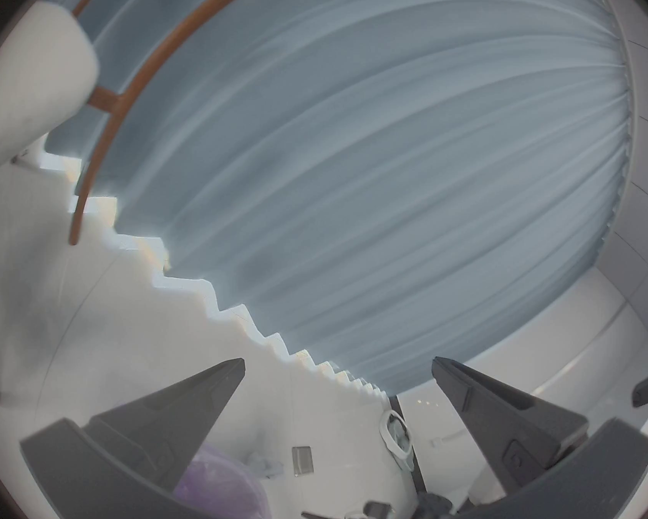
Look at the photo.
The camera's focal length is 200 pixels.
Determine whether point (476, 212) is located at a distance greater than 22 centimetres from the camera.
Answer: yep
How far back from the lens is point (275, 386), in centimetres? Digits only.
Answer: 70.9
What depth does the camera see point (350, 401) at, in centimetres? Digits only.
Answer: 112.6
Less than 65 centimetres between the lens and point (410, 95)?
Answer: yep
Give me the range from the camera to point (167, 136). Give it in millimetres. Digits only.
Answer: 332
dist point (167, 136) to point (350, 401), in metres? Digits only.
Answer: 1.530
